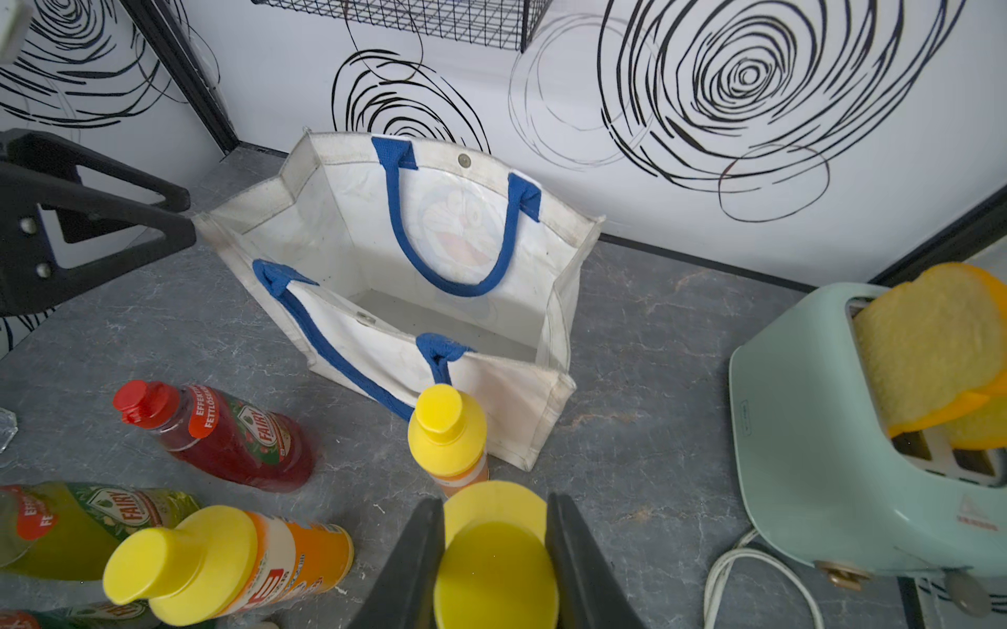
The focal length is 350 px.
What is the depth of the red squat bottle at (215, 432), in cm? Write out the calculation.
Physical size ≈ 20.1 cm
Opposite edges: (115, 394), (312, 470)
Size in pixels = sqrt((312 - 115)^2 + (470 - 394)^2) = 211 px
Distance = focal length * physical size / size in pixels = 350 * 20.1 / 211 = 33.3 cm
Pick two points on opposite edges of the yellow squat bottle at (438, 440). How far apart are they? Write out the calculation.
Physical size ≈ 5.1 cm
Opposite edges: (408, 442), (486, 439)
Size in pixels = sqrt((486 - 408)^2 + (442 - 439)^2) = 78 px
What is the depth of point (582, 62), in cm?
44.9
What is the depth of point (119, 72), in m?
0.572
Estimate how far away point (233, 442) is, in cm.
29.8
